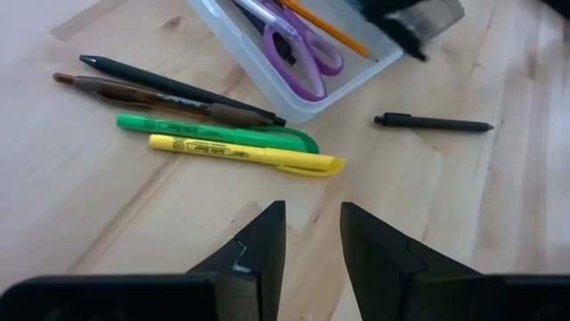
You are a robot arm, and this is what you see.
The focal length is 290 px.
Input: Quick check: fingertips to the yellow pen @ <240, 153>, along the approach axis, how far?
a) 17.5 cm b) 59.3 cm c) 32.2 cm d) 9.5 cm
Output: d
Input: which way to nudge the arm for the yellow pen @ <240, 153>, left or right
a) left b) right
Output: a
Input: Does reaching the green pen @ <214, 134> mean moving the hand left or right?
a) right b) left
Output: b
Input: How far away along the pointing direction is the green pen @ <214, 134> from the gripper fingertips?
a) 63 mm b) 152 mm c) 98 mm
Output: c
